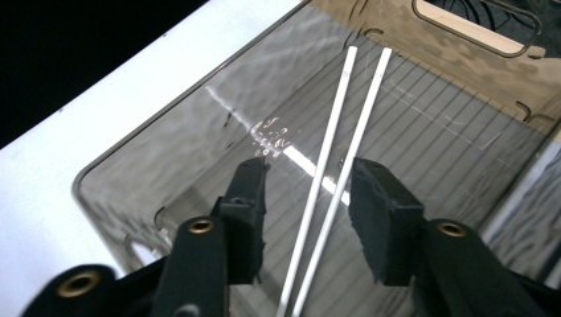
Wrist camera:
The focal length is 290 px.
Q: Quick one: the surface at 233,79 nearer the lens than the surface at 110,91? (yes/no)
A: yes
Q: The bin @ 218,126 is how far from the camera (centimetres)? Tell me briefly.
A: Seen from the camera, the bin @ 218,126 lies at a depth of 20 cm.
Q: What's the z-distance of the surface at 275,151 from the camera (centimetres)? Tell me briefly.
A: Looking through the camera, the surface at 275,151 is about 22 cm away.
